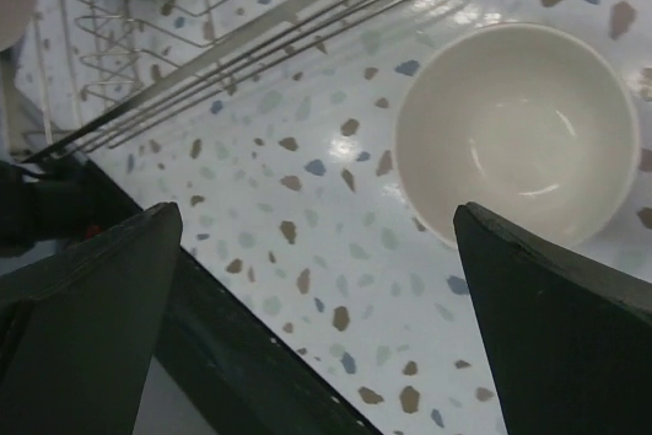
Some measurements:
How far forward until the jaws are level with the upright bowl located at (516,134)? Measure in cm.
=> 11.2
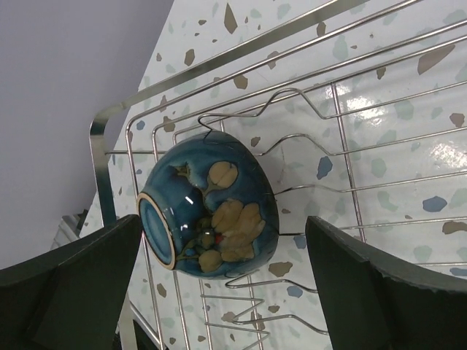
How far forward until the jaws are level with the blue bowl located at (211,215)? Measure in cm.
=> 2.2
